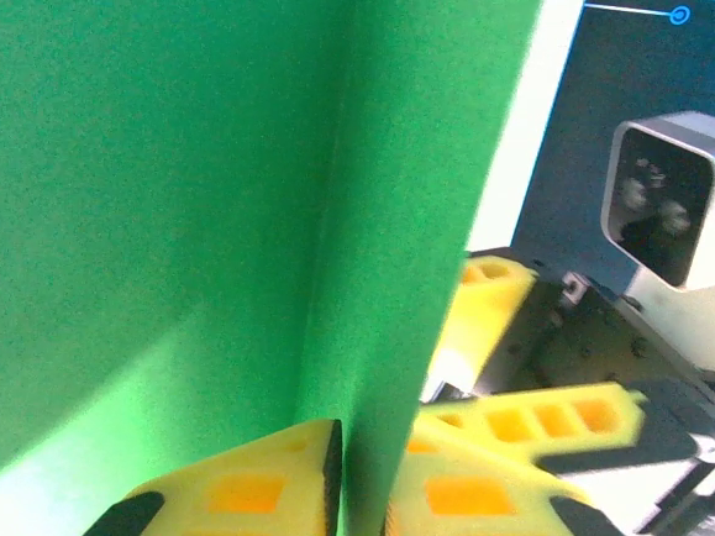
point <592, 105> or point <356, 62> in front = point <356, 62>
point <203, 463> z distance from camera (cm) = 7
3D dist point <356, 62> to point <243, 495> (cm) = 8
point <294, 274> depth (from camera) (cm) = 12
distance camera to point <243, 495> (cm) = 7
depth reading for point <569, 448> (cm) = 11
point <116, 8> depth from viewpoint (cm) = 7
